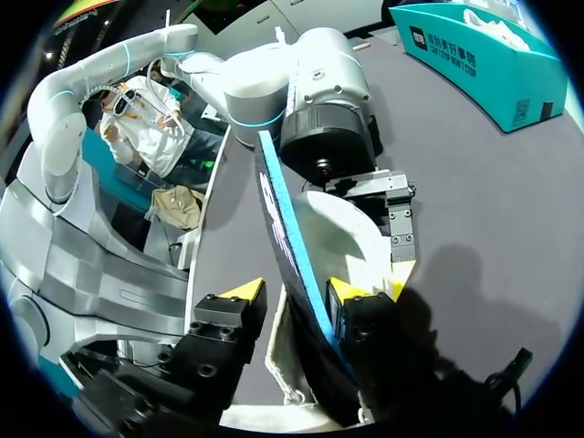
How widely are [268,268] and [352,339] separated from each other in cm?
21.4

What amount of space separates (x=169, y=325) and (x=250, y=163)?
614 millimetres

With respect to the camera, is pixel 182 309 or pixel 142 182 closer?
pixel 182 309

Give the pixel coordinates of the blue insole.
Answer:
(281, 210)

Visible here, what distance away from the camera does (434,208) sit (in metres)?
0.176

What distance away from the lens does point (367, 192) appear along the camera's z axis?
15.5 centimetres

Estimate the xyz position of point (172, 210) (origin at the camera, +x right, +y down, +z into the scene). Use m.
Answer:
(-1.138, 0.003, 1.527)

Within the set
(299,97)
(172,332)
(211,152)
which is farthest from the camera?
(211,152)

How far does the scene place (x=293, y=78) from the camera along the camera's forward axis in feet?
0.697

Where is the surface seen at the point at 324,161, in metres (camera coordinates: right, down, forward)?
(0.021, -0.036, 0.138)

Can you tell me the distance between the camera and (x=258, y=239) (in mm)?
302

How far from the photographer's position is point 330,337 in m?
0.076

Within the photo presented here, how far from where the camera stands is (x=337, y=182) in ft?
0.565

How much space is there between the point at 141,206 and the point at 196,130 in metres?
1.282

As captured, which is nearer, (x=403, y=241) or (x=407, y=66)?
(x=403, y=241)

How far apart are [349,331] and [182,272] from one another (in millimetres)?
821

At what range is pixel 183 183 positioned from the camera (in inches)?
41.52

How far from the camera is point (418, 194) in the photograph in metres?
0.194
